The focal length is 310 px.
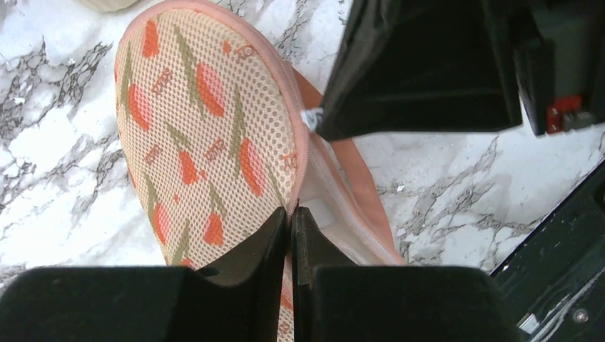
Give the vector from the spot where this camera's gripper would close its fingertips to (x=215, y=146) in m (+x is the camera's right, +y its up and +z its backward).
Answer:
(-0.041, 0.034, -0.018)

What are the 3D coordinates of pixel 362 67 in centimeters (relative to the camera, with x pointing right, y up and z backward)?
(1.8, 3.3, -9.6)

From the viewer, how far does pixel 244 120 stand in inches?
5.97

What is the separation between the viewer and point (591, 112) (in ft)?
0.267

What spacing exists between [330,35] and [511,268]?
0.847 ft

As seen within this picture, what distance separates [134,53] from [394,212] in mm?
225

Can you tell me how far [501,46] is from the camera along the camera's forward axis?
0.074 m

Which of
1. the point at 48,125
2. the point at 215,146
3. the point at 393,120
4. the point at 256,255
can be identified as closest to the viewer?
the point at 256,255

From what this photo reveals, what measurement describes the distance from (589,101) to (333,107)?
77 mm

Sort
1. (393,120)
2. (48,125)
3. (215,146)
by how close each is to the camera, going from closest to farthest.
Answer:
(393,120) < (215,146) < (48,125)

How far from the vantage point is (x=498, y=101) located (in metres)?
0.099

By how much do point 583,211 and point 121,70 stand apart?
15.05 inches

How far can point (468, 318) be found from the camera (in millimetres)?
31

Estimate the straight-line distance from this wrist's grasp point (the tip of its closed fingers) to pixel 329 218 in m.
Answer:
0.034

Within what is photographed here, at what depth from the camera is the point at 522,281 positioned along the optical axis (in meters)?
0.270

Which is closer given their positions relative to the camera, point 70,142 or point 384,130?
point 384,130

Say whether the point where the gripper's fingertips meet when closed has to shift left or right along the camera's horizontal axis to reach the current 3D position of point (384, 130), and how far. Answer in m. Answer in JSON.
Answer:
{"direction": "right", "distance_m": 0.042}

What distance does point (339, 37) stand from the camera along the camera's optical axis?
0.868 ft

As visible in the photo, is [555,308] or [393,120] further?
[555,308]

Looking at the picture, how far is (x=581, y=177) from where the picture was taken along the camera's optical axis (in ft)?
0.880

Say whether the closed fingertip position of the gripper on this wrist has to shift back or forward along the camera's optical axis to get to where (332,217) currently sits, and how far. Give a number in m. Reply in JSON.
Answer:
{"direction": "forward", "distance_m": 0.026}

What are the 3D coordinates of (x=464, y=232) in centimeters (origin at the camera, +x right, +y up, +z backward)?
(13.9, -5.1, -26.8)

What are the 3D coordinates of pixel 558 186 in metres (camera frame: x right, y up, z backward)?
(0.222, -0.010, -0.268)

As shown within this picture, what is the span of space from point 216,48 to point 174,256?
0.130 metres

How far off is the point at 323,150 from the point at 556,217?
0.238 meters

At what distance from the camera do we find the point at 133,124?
0.199 m

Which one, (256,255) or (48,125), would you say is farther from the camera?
(48,125)
